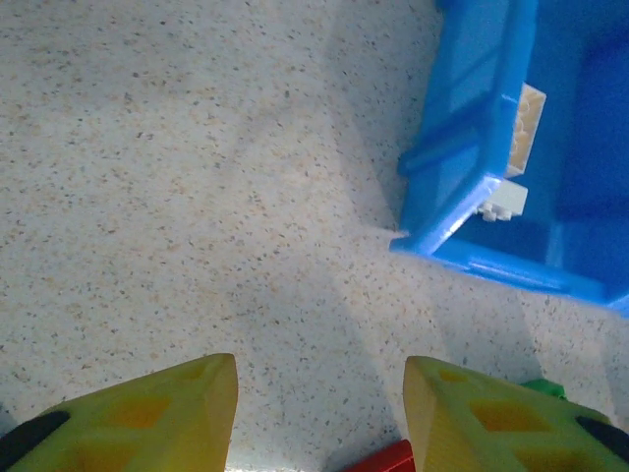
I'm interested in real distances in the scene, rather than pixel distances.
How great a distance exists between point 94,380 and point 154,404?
0.200m

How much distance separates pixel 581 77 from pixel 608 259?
16.1cm

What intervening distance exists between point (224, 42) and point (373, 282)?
7.65 inches

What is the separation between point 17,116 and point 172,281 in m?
0.136

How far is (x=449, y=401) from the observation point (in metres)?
0.067

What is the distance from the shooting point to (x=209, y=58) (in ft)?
0.837

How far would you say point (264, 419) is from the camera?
0.250 m

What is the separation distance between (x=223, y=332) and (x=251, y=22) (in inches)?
8.33

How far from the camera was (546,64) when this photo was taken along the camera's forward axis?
30.7 centimetres

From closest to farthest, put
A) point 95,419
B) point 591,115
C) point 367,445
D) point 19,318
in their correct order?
1. point 95,419
2. point 19,318
3. point 367,445
4. point 591,115

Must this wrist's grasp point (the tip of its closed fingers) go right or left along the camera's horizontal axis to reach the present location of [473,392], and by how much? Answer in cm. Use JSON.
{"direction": "right", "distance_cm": 2.8}

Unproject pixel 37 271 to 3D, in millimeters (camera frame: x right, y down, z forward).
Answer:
(-166, 22, 227)

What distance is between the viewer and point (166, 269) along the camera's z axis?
24.3 centimetres

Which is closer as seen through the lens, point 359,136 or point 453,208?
point 453,208

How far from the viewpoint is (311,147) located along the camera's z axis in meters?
0.267

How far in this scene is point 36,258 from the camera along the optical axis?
22.7cm

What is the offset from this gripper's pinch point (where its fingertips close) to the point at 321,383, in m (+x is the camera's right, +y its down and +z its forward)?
(0.004, 0.067, 0.167)

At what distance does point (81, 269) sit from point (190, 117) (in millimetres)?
117

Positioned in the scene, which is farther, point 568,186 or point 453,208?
point 568,186

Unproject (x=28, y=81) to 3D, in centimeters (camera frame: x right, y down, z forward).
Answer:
(-17.4, -9.4, 23.1)

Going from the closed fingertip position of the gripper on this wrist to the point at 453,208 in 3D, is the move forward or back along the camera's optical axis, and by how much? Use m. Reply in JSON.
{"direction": "forward", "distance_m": 0.095}

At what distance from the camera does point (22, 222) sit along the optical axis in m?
0.226

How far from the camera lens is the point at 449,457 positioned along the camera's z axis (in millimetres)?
63

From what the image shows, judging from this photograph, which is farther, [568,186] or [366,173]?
[568,186]

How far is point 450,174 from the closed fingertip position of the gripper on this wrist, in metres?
0.149

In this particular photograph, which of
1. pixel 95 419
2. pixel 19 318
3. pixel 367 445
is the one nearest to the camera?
pixel 95 419

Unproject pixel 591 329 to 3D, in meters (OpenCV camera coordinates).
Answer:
(0.226, 0.077, 0.308)
